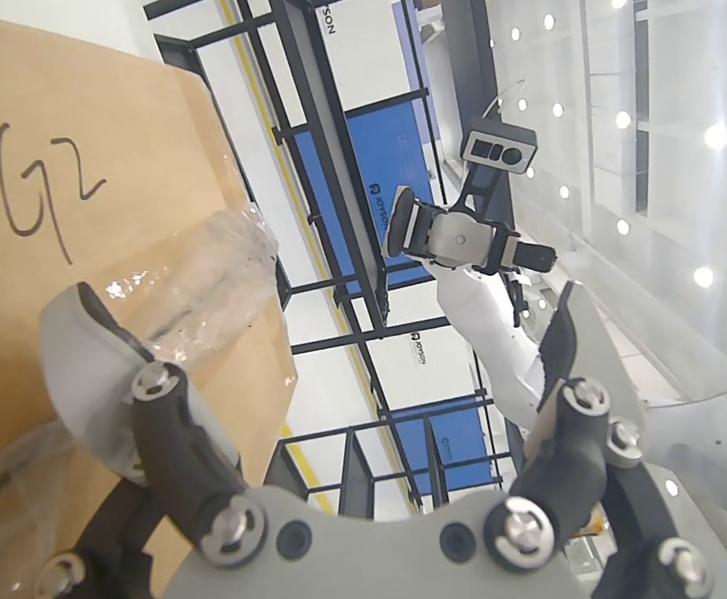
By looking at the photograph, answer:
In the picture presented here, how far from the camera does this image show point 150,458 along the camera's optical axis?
0.075 m

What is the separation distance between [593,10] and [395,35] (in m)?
3.284

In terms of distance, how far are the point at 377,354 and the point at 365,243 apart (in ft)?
9.430

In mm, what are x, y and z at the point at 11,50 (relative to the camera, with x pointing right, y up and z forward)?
(-112, 79, 111)

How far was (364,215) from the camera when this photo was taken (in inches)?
44.52

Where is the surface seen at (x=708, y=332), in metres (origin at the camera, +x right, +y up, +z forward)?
(3.846, -0.382, 4.015)

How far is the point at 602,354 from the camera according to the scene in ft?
0.317

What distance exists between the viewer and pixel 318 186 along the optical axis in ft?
9.897

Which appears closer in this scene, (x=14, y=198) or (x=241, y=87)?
(x=14, y=198)

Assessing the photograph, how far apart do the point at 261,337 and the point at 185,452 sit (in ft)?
0.626

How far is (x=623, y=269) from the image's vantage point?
193.22 inches

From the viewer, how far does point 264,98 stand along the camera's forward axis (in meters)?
2.854

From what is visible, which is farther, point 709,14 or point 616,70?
point 616,70

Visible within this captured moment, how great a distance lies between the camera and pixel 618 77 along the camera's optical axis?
394.6 centimetres

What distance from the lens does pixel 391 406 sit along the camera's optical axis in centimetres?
401.1

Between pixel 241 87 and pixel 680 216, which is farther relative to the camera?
pixel 680 216

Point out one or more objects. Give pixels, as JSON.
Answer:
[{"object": "crumpled clear tape", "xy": [208, 289]}]

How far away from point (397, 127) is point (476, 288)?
8.376ft
